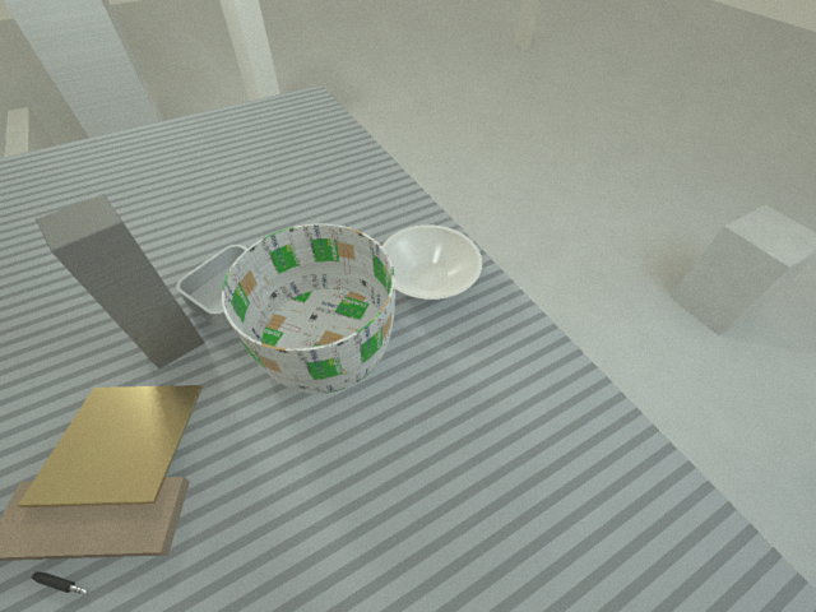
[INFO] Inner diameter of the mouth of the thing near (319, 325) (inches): 6.1 inches
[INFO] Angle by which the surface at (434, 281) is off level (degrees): 0 degrees
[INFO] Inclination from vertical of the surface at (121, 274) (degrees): 0 degrees
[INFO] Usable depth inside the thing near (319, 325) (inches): 3.6 inches
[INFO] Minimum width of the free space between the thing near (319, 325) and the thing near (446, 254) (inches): 0.4 inches
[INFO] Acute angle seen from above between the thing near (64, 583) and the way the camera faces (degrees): 77 degrees
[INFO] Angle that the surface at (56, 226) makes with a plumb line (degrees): 90 degrees
